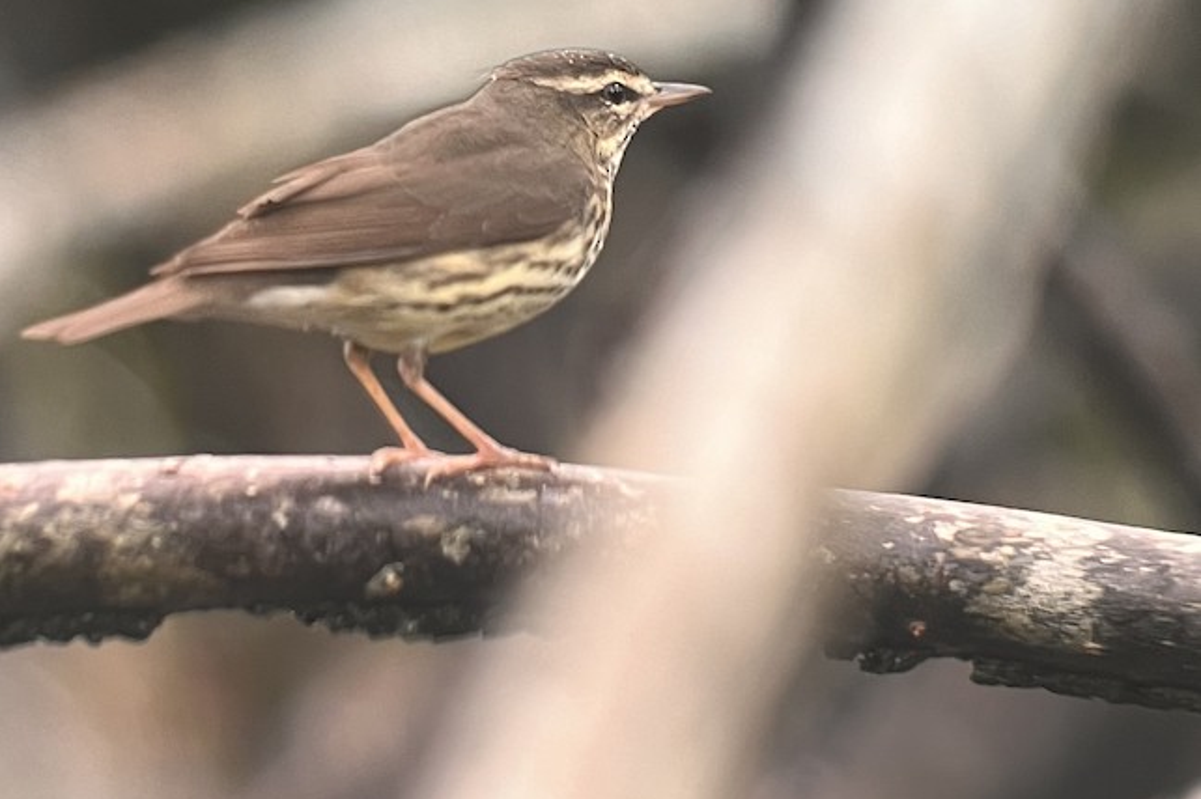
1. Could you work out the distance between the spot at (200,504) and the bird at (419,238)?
8.0 cm
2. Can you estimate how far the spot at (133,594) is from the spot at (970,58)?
43.1 cm
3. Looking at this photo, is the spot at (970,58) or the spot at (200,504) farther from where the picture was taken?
The spot at (970,58)
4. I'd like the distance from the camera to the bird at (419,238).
67.7 cm
